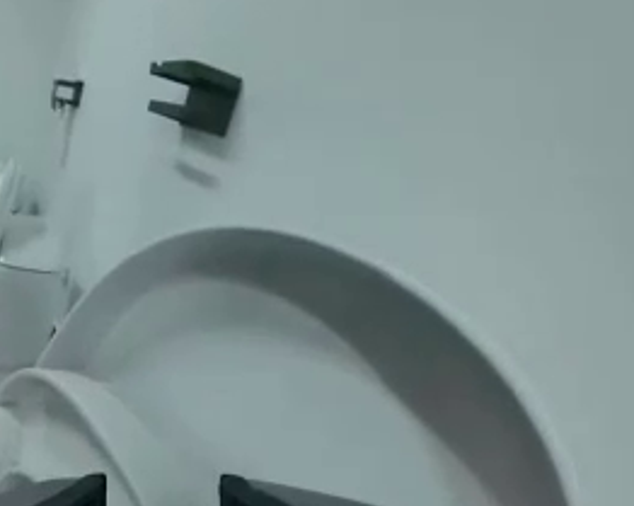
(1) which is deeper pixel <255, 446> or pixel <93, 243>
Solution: pixel <93, 243>
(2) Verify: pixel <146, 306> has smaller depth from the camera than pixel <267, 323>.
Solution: nope
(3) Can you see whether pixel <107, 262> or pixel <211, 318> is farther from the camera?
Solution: pixel <107, 262>
